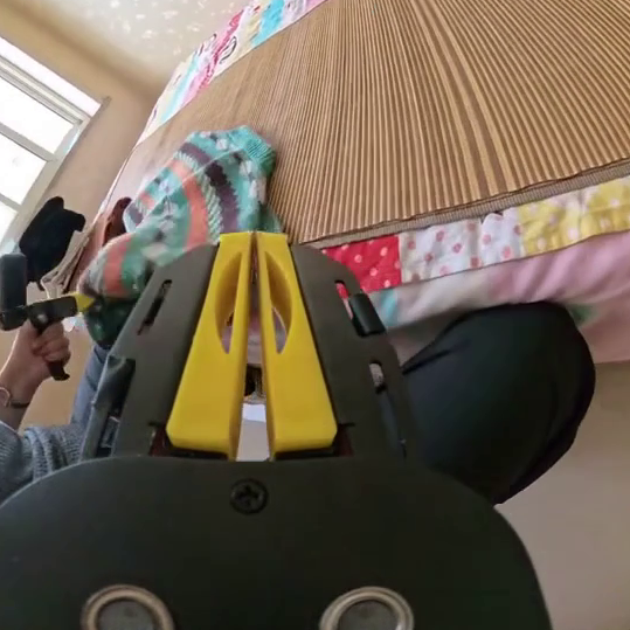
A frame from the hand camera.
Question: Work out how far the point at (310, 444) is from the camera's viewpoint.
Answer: Estimated at 6.8 centimetres.

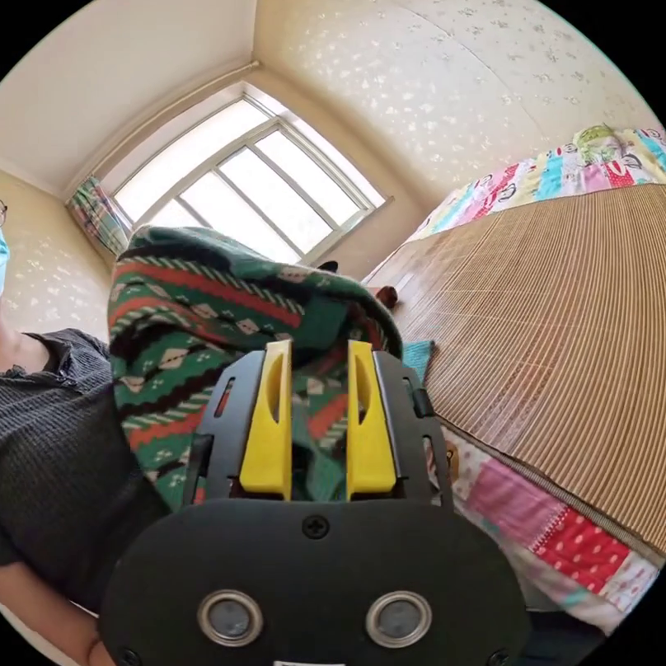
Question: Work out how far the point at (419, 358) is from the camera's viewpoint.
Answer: Estimated at 56.2 centimetres.

